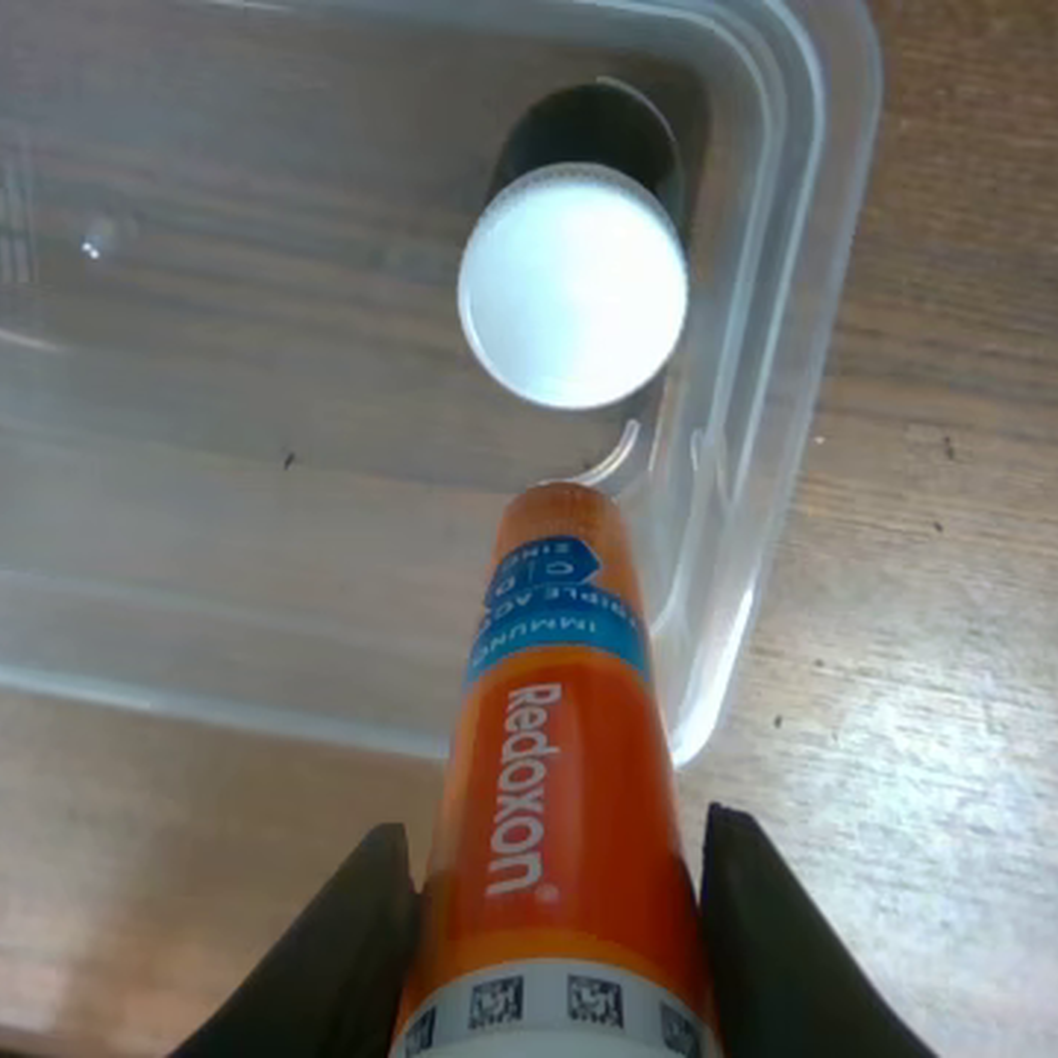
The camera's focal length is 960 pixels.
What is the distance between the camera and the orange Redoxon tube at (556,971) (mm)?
72mm

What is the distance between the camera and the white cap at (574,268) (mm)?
119mm

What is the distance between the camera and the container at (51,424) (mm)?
265mm

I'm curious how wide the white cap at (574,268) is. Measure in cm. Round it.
3cm

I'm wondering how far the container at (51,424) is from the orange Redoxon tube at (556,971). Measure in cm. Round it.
24cm

